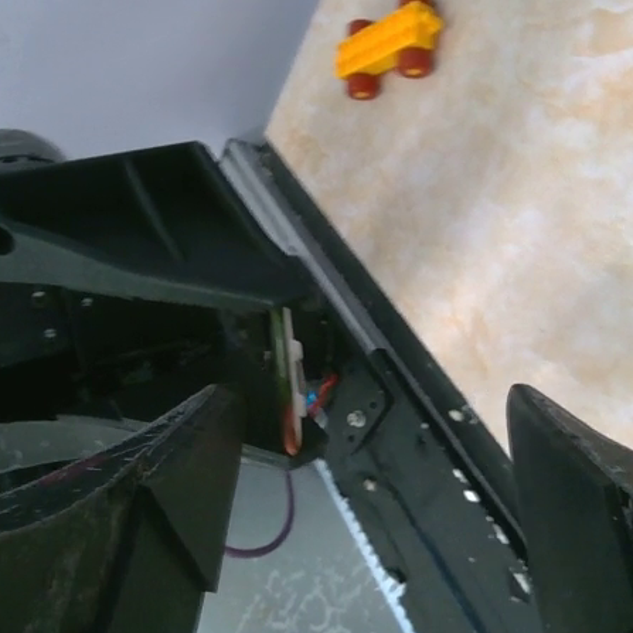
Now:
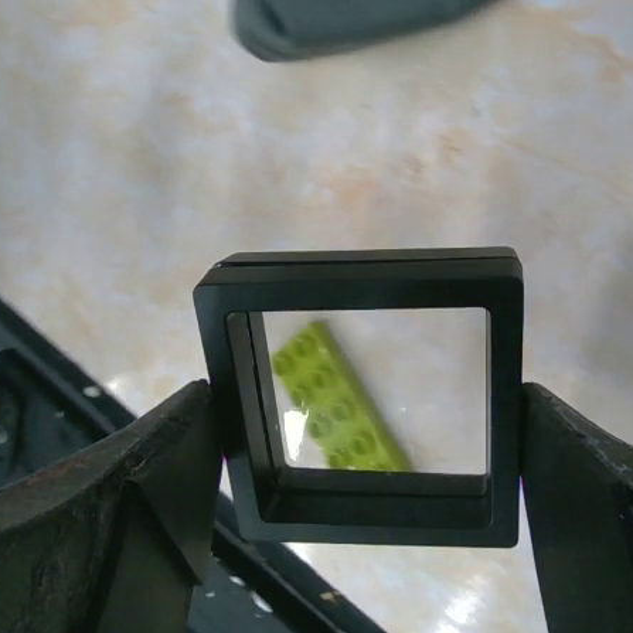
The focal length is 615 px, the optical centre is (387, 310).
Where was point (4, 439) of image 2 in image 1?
[362, 424]
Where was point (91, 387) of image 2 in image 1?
[456, 411]
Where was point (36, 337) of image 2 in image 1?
[418, 351]
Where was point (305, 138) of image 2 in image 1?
out of view
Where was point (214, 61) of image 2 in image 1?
out of view
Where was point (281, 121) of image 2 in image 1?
out of view
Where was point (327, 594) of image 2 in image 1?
out of view
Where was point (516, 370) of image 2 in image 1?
moved
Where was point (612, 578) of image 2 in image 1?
on the gripper
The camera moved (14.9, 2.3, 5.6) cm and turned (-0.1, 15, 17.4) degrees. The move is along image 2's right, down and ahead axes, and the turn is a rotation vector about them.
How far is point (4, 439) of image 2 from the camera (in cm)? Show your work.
Same point in image 1: (362, 424)
Lens distortion: small
Corrected for the turn = (362, 424) rotated by (0.1, -15, -17.4) degrees = (235, 455)
Shift in x = 235 - 4 = 231 px
Pixels from centre = 235 - 387 = -152 px
Depth = (focal length × move right - pixels from centre × move ahead) / shift = (615 × 14.9 - (-152) × 5.6) / 231 = (9163.5 - (-851.2)) / 231 = 10014.7 / 231 = 43.4 cm
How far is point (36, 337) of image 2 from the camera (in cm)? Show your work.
Same point in image 1: (418, 351)
Lens distortion: small
Corrected for the turn = (418, 351) rotated by (0.1, -15, -17.4) degrees = (269, 364)
Shift in x = 269 - 36 = 233 px
Pixels from centre = 269 - 387 = -118 px
Depth = (focal length × move right - pixels from centre × move ahead) / shift = (615 × 14.9 - (-118) × 5.6) / 233 = (9163.5 - (-660.8)) / 233 = 9824.3 / 233 = 42.2 cm
